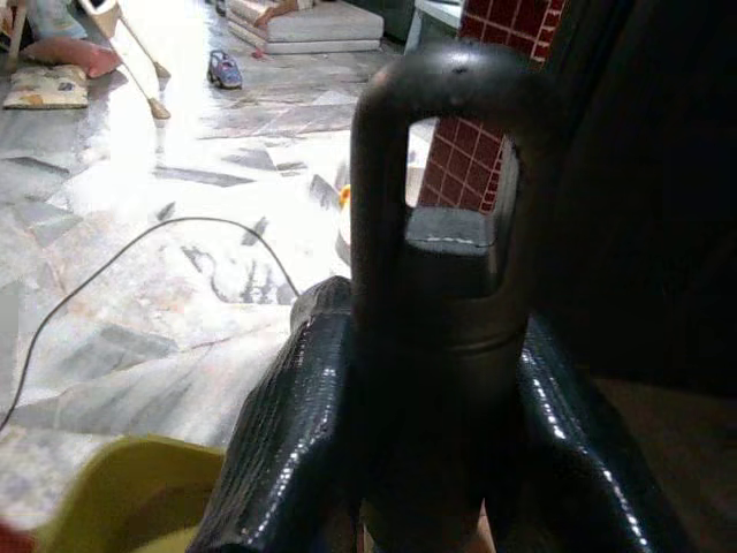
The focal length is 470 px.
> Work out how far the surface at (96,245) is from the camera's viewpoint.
About 1.24m
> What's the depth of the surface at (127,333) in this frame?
About 1.04m
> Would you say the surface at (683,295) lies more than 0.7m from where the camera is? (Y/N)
Y
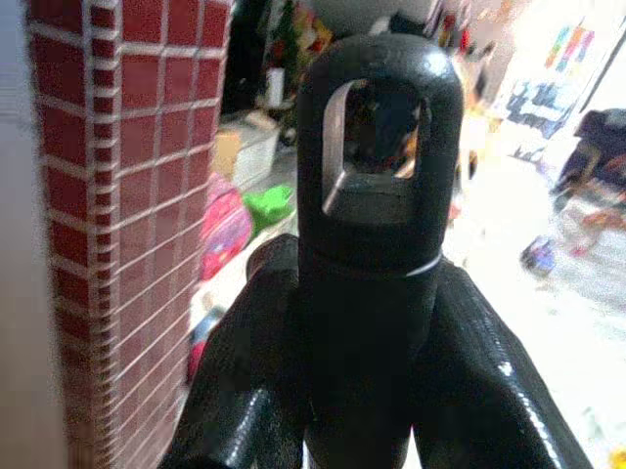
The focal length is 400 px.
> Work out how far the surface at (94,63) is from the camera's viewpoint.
About 0.28m
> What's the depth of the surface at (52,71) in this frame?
About 0.29m
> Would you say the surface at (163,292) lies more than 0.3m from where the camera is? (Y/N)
Y
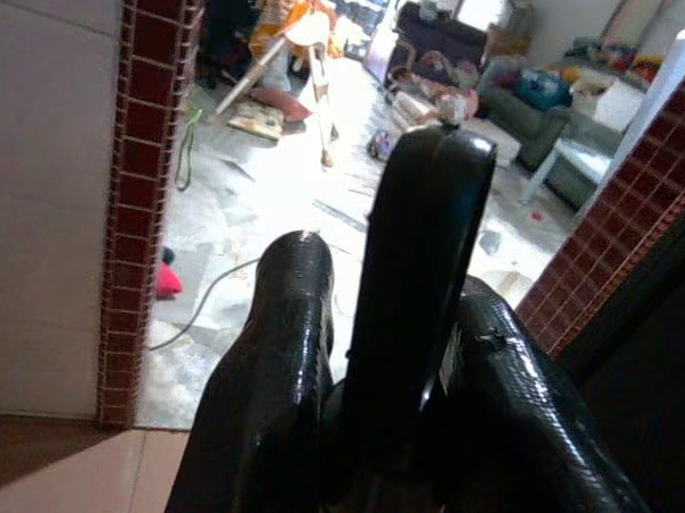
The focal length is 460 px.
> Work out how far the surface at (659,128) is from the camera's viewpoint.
About 0.95m
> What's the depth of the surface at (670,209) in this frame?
About 0.91m
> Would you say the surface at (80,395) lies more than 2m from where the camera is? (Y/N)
N
